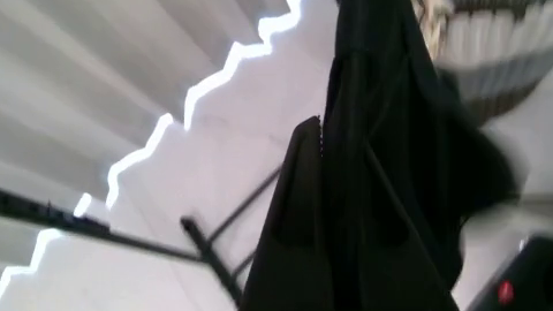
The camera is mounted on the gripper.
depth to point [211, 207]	48.6 in
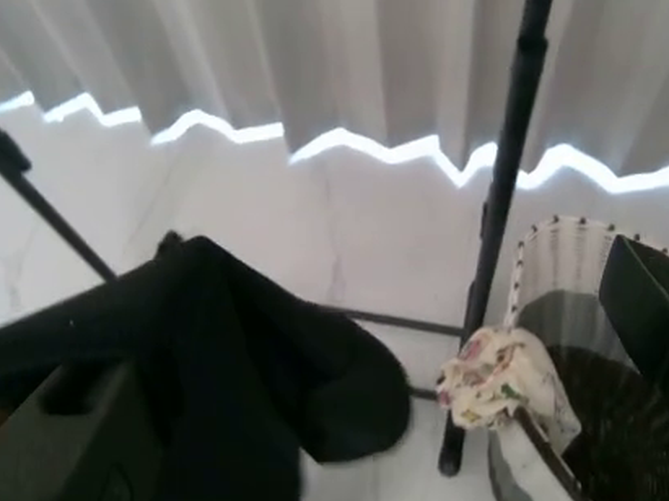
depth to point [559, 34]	38.4 in
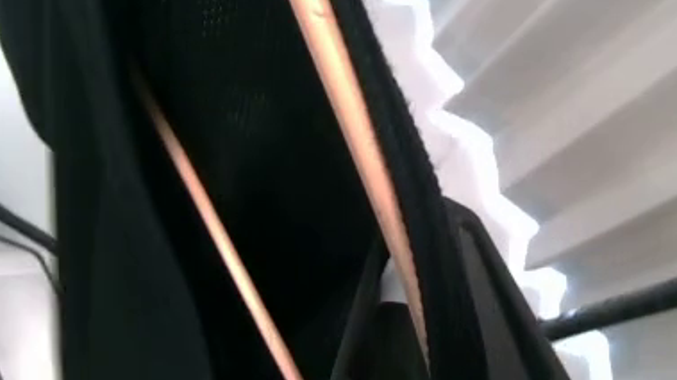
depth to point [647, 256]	44.5 in
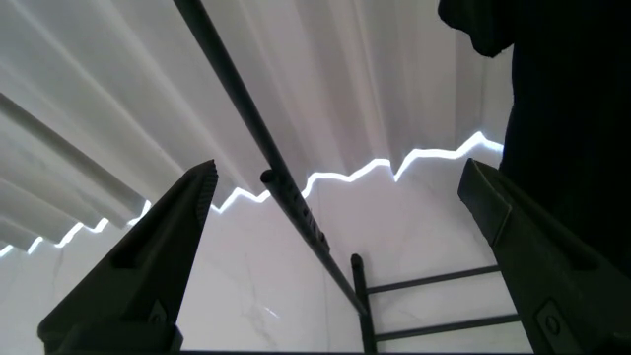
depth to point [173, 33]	32.0 in
